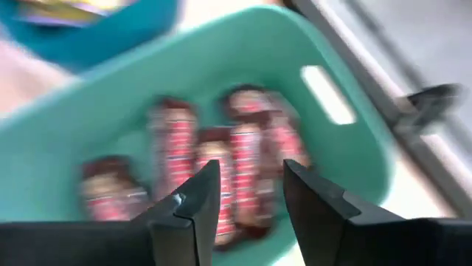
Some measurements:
Pushed sideways the long way to the frame's border, which border does the brown payday bar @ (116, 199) hit, right or left?
A) left B) right
Answer:
B
If someone blew on the blue bin @ (76, 48) from the side facing the middle of the photo, which way would it drift in the image, right or left?
A) right B) left
Answer:
B
In the camera's view, which direction should the gripper travel to get farther from the brown payday bar, left or right?
A) right B) left
Answer:
A
